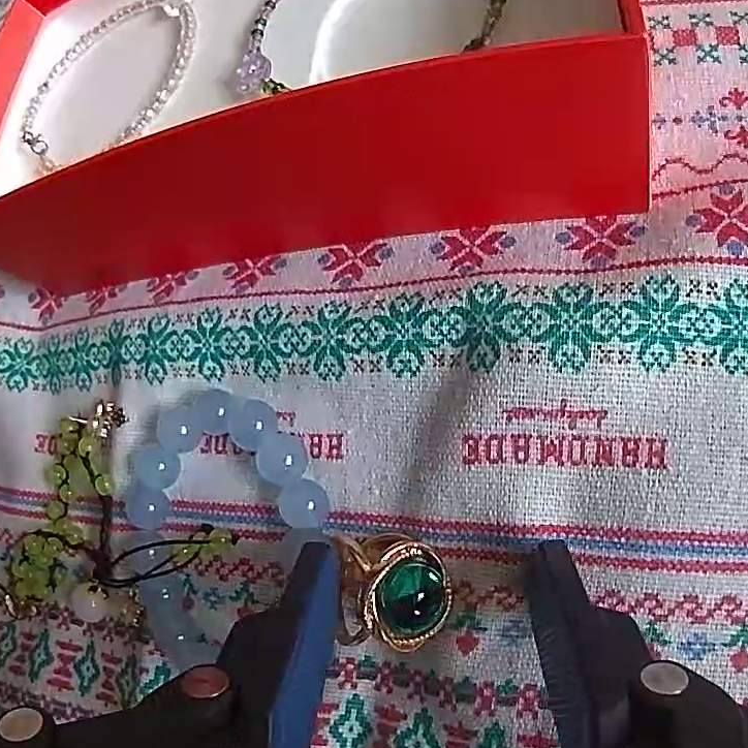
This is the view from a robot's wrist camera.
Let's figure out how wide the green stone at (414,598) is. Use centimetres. 1.5 centimetres
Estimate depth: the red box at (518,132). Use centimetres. 10.5 centimetres
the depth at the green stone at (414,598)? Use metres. 0.126 metres
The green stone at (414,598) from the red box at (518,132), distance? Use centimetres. 9.2 centimetres
